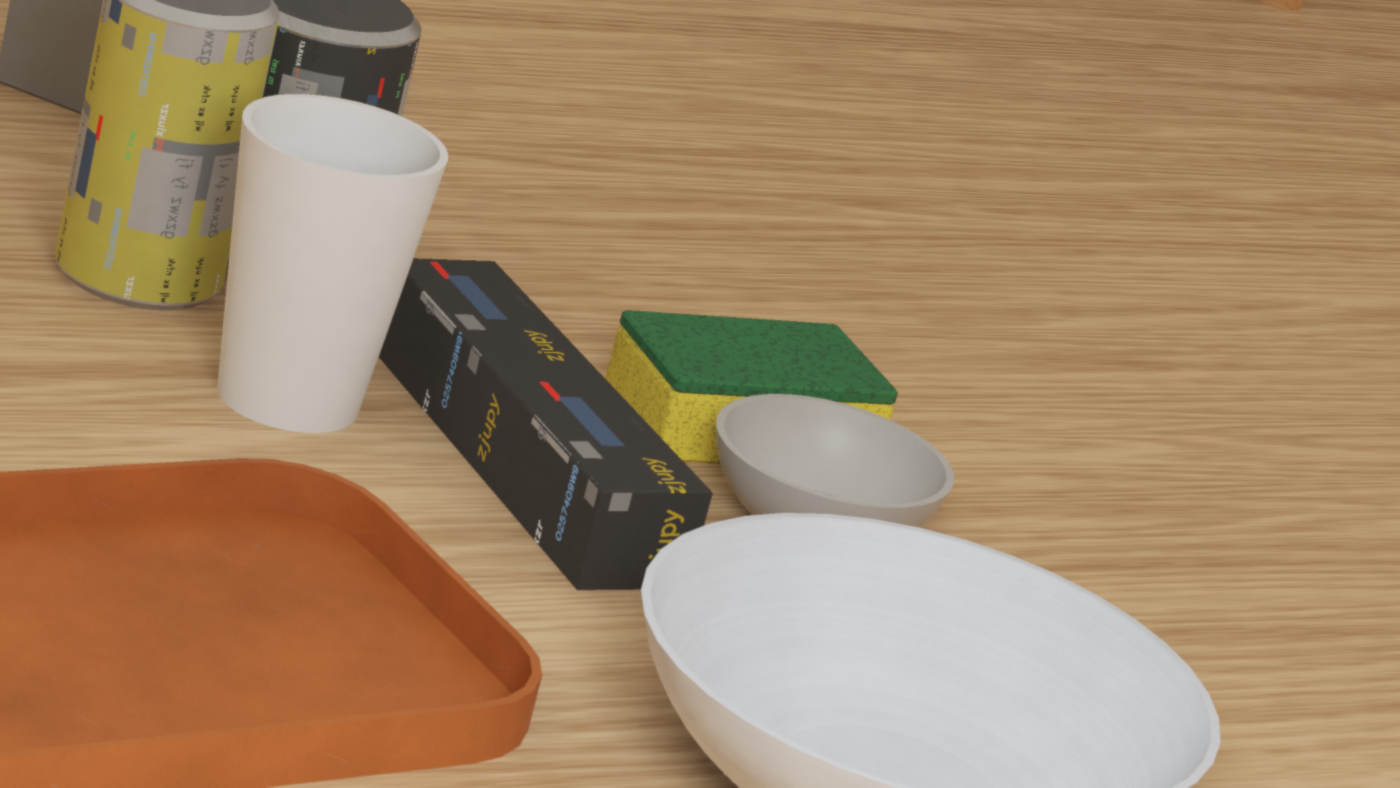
Give an estimate of the distance between the can at (162, 148) and the sponge at (731, 367). No need to be exact. That's roughly 0.2 metres.
The sponge at (731, 367) — depth? No need to be exact. 1.5 metres, roughly.
distance from camera to the box at (540, 424)? No need to be exact. 1.4 metres.
Estimate the real-world distance between the cup at (319, 254) and the box at (540, 424). No need to be exact. They're about 0.1 metres apart.
Let me know the depth of the can at (162, 148). No need to be exact. Roughly 1.5 metres from the viewpoint.
distance from pixel (289, 399) to pixel (832, 34)? No need to be exact. It's about 0.7 metres.
distance camera the cup at (319, 254)
No need to be exact. The depth is 1.4 metres.
